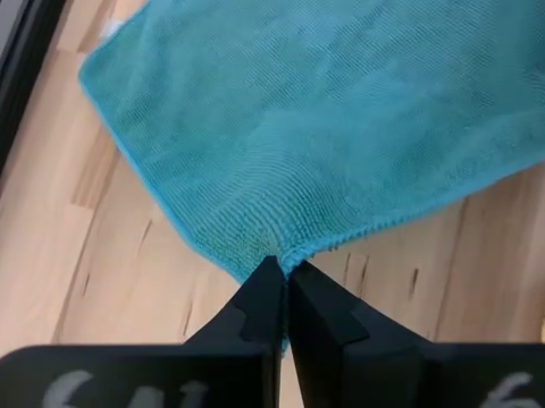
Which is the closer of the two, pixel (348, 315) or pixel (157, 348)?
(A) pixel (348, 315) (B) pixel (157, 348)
B
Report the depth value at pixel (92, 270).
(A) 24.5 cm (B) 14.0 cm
A
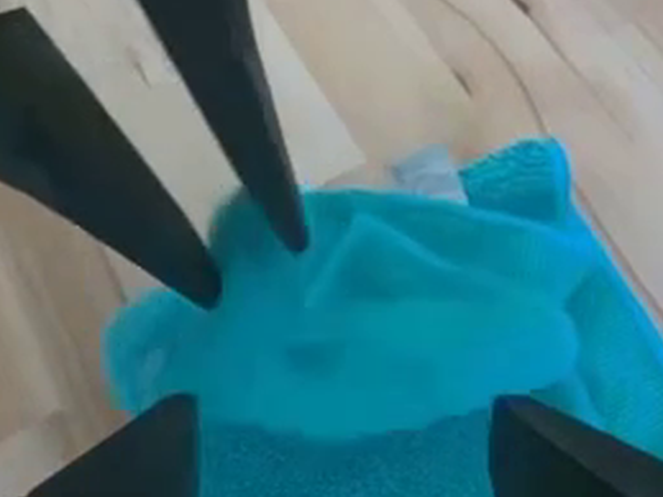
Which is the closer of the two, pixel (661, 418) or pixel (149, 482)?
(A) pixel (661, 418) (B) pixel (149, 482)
B
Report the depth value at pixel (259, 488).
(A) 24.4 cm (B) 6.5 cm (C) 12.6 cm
A
